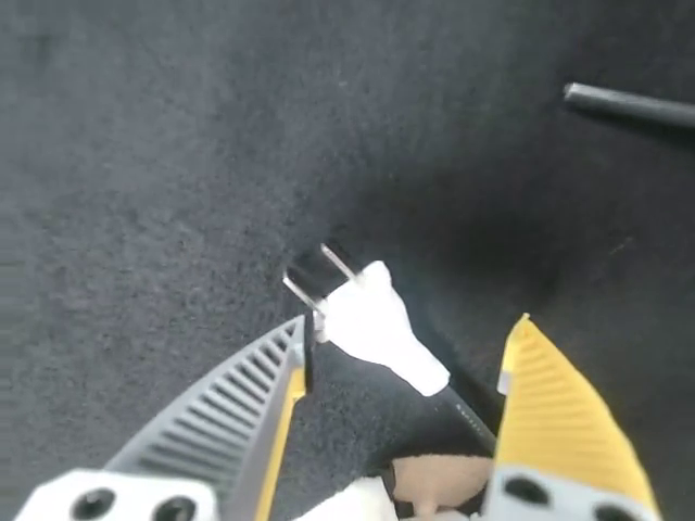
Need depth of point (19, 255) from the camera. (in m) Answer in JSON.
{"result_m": 0.126}

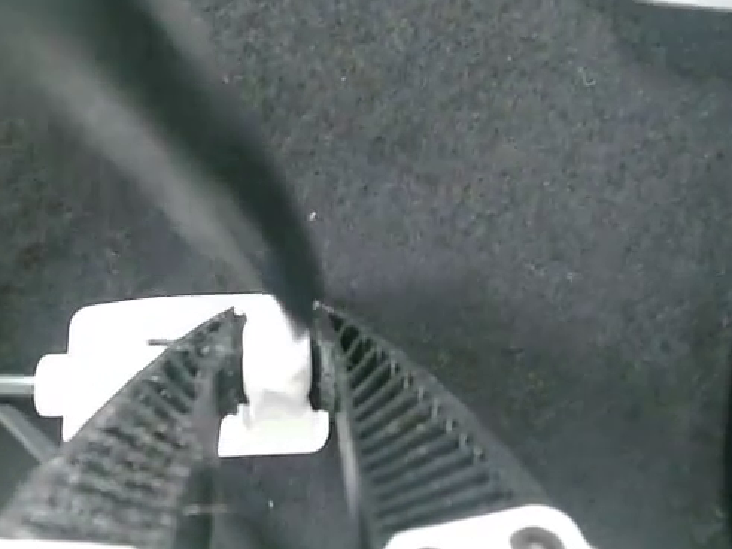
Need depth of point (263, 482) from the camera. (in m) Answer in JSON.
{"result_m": 0.144}

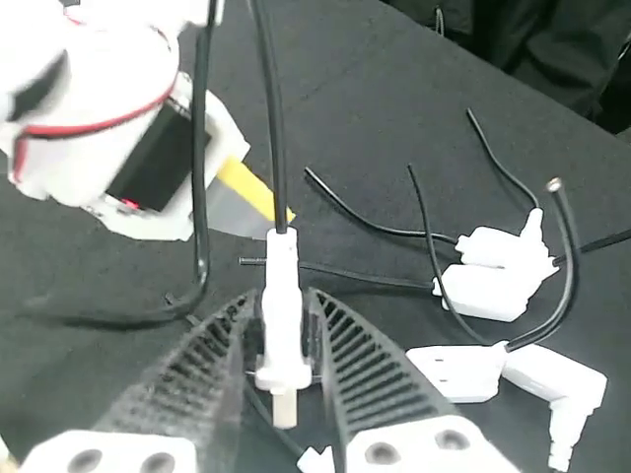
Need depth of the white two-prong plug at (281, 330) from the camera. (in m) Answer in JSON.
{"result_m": 0.126}

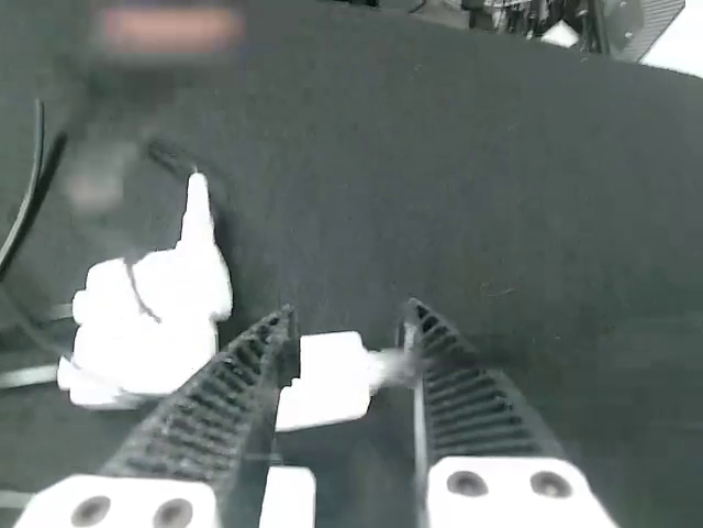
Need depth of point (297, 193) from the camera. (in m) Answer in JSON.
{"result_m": 0.232}

